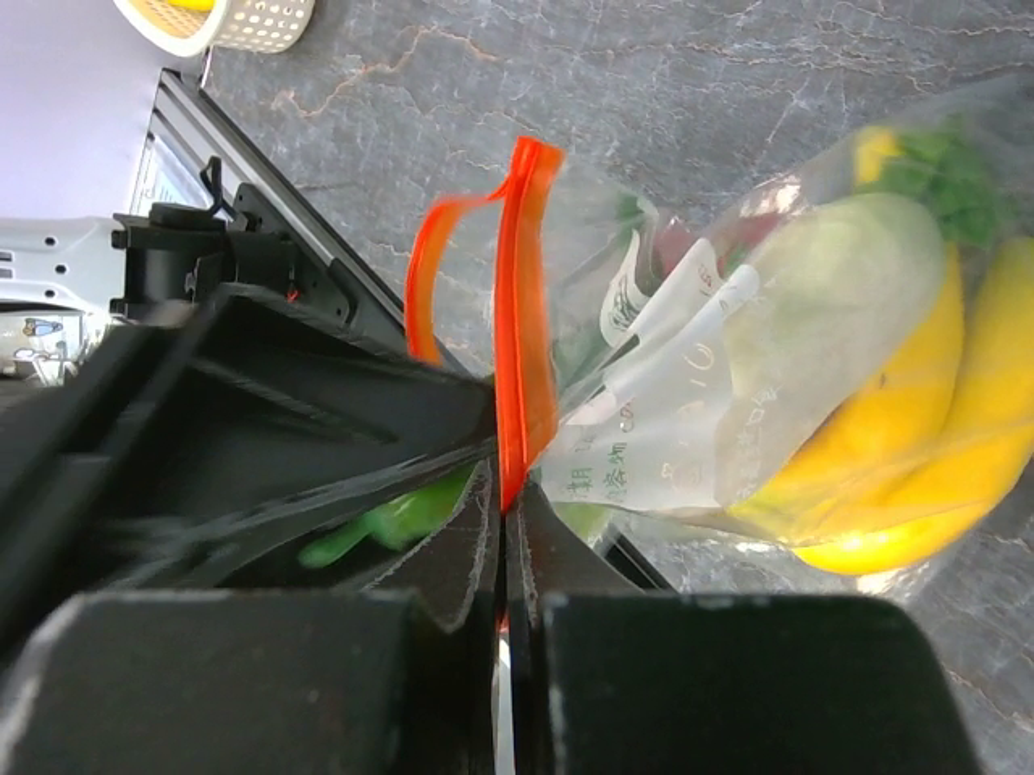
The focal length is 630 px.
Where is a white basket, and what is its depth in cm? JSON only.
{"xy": [252, 25], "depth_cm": 48.5}
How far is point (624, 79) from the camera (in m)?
0.36
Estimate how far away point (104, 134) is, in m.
0.69
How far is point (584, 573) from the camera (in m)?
0.08
